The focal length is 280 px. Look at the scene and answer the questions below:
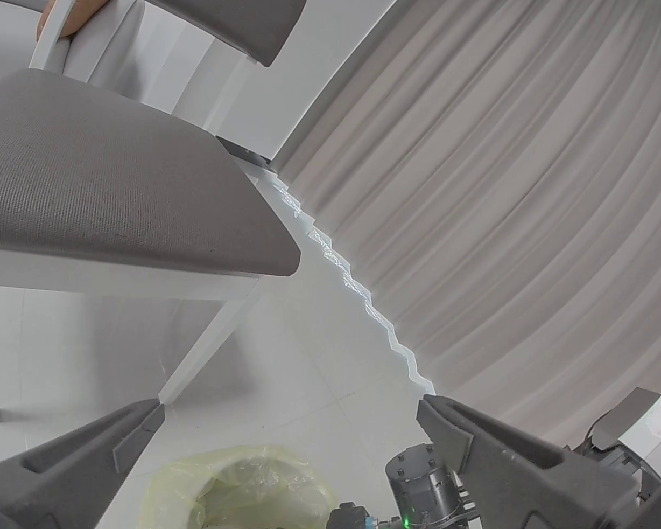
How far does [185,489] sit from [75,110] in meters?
0.436

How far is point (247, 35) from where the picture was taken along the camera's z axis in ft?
1.234

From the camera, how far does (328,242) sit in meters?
1.810

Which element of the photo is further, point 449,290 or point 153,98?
point 449,290

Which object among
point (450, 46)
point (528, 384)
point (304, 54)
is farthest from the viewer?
point (304, 54)

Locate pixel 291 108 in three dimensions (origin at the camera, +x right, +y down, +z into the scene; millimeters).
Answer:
(-258, -1166, 1897)

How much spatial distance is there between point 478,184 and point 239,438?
4.928 ft

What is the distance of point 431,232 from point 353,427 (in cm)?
105.4

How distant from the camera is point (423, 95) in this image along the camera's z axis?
1478 mm

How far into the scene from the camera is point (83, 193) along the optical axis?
149mm

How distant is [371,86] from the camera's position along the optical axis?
170.7 cm

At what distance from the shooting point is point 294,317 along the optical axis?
101.9 centimetres

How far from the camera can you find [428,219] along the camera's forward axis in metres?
1.467

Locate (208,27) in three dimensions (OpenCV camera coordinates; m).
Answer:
(-0.179, -0.382, 0.332)

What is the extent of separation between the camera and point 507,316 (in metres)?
1.194

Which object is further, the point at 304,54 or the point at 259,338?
the point at 304,54

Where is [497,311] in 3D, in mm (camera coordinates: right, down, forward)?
(769, 210, 1196)

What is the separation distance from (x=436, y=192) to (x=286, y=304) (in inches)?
38.37

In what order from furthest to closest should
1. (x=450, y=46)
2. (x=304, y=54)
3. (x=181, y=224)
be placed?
1. (x=304, y=54)
2. (x=450, y=46)
3. (x=181, y=224)

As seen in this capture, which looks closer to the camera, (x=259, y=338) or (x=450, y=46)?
(x=259, y=338)

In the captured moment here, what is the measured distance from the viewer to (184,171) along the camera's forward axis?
27.6 centimetres

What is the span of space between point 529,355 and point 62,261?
1.514 meters

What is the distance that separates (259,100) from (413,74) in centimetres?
102.5
